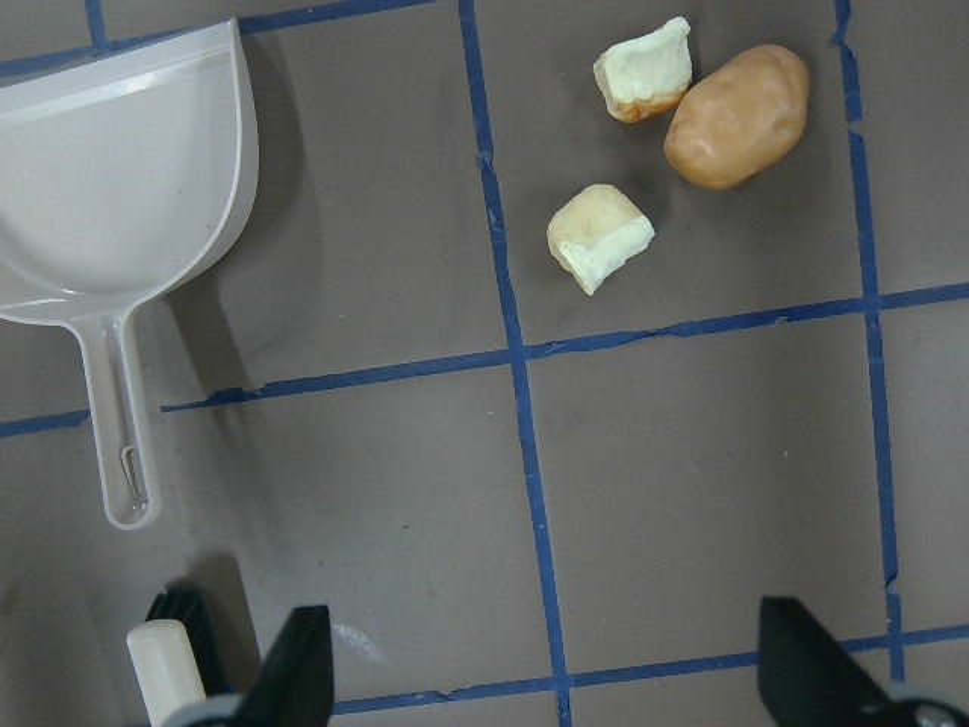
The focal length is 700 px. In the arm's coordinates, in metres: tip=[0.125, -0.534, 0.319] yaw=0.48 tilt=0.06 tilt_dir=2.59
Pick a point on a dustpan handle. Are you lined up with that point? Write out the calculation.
Dustpan handle: pixel (112, 370)
Where the gripper would land: (522, 420)
Error right in the picture ≈ -0.242 m
Error up in the picture ≈ 0.045 m
Picture right, in the arm's axes = (cos(yaw), sin(yaw)) = (cos(0.48), sin(0.48)) = (0.887, 0.462)
Picture up, in the arm's axes = (-sin(yaw), cos(yaw)) = (-0.462, 0.887)
Move = error right × picture right + error up × picture up = -0.242 × (0.887, 0.462) + 0.045 × (-0.462, 0.887) = (-0.235, -0.072) m
Goal = tip + move = (0.125, -0.534) + (-0.235, -0.072) = (-0.110, -0.606) m
Distance to move = √((-0.235)² + (-0.072)²) = 0.246 m
Lined up (within 0.02 m)? 0.246 ≥ 0.02, so no
